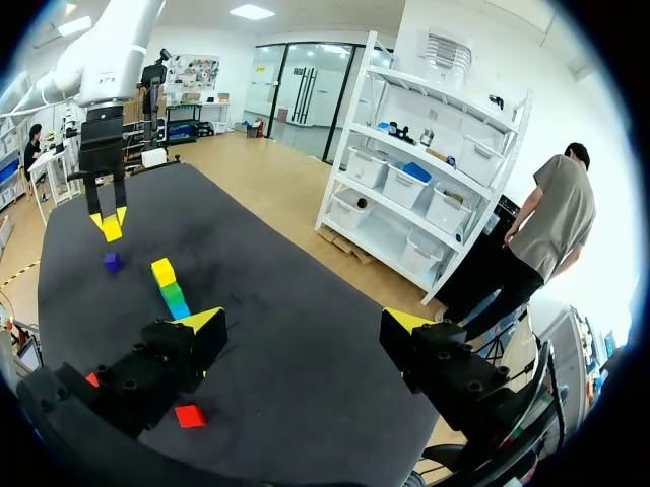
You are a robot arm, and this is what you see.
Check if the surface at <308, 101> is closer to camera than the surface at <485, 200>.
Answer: no
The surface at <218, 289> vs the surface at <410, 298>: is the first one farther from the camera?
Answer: no
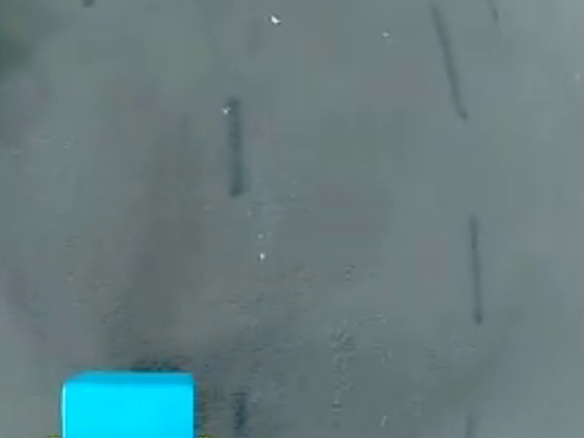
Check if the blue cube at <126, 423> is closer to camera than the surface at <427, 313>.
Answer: yes
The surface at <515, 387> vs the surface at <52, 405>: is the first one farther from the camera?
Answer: yes
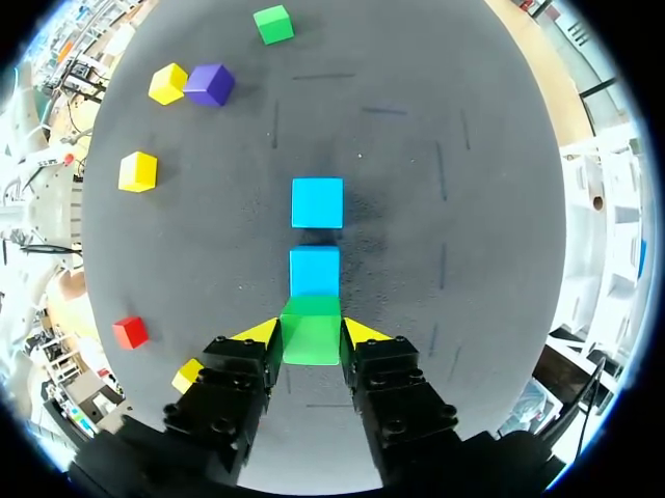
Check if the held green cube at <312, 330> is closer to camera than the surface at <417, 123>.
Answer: yes
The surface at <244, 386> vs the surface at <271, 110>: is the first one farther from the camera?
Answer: no
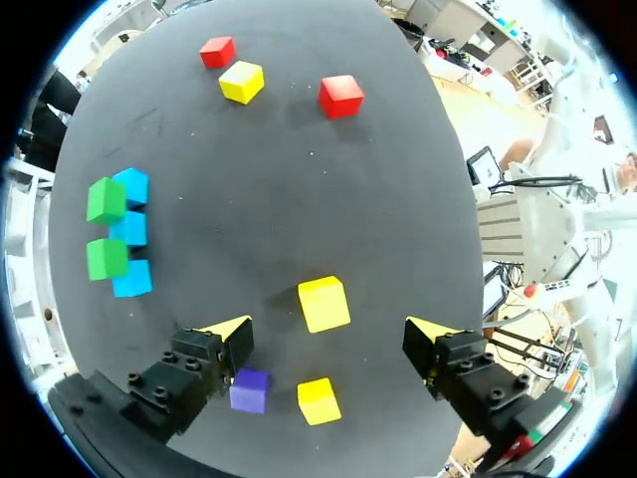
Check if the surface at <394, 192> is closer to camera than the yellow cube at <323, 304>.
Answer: no
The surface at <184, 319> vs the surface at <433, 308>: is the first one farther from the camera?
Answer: no
